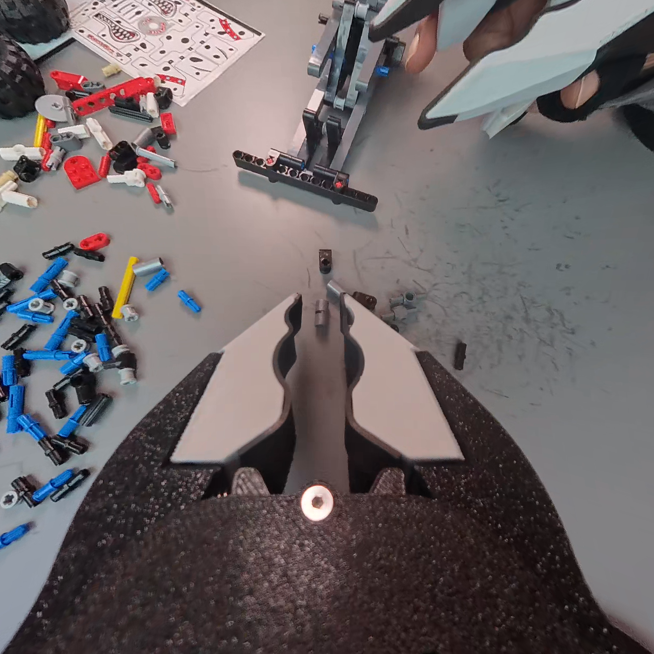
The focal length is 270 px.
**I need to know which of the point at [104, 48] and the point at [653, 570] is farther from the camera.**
the point at [104, 48]

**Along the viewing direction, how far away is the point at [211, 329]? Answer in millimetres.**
about 163 mm

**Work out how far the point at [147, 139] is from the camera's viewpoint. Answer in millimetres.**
about 192 mm

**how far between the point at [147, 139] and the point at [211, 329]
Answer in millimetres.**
about 148 mm

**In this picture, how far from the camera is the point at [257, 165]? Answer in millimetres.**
about 184 mm

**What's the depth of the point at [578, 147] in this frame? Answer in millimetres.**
about 221 mm

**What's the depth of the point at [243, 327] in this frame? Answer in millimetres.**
about 165 mm

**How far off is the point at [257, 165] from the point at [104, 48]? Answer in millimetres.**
about 176 mm

